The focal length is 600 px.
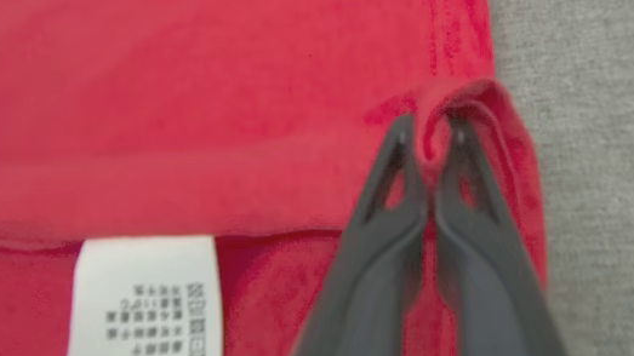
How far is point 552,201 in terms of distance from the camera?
0.126 metres

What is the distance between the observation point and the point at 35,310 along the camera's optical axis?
16.7 centimetres

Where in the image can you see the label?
[142, 327]

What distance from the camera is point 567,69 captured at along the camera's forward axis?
0.451 ft

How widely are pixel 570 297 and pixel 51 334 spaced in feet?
0.402

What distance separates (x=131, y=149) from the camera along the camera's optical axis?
0.176 metres

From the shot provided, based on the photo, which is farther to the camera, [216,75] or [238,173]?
[216,75]

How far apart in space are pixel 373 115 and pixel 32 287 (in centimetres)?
9.7

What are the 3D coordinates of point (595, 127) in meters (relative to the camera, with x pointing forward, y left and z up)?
(0.129, -0.064, 0.011)

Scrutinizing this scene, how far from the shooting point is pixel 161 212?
150mm

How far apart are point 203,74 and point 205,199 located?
47 millimetres

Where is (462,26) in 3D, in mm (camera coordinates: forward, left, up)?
(150, -38, 40)

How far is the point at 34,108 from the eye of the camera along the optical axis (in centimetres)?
20.0

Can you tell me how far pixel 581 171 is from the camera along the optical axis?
0.126 metres

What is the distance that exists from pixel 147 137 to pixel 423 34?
0.082 meters

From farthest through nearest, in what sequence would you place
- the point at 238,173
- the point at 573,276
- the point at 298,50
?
the point at 298,50 → the point at 238,173 → the point at 573,276

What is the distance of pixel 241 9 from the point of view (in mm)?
187

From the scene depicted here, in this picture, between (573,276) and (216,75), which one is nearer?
(573,276)
